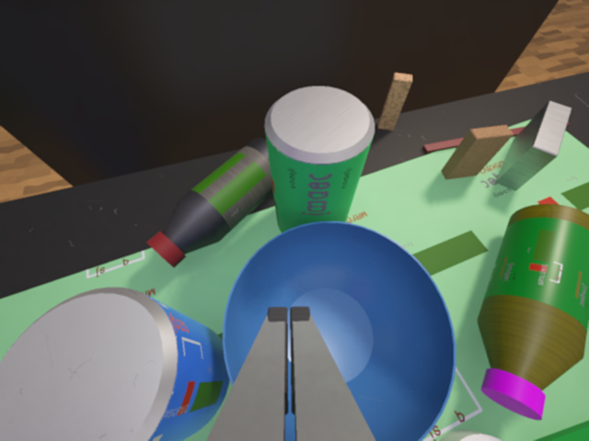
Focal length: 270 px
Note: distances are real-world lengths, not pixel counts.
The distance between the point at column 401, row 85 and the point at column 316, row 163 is 8 inches.
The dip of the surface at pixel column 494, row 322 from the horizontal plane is 73°.
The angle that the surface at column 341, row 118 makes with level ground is 0°.
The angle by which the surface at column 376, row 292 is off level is 44°.
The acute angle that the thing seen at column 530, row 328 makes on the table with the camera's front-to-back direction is 35°.
